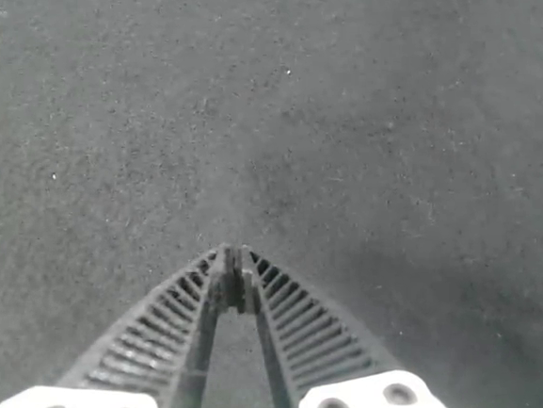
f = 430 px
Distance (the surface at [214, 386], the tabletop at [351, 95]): 12 centimeters.
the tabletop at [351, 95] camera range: 17 centimeters.
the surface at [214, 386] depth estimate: 16 centimeters.
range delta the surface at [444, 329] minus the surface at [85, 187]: -3 centimeters.
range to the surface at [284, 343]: 9 centimeters.
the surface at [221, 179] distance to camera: 17 centimeters.
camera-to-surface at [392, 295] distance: 16 centimeters.
